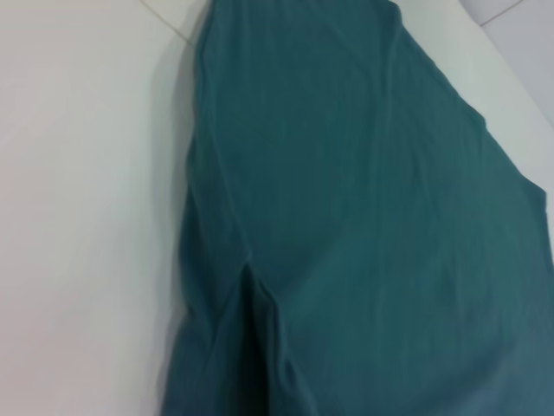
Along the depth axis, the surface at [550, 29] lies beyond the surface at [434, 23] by 194 mm.
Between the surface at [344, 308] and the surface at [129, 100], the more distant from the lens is the surface at [344, 308].
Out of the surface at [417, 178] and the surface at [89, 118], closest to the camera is the surface at [89, 118].
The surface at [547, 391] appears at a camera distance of 478 mm.
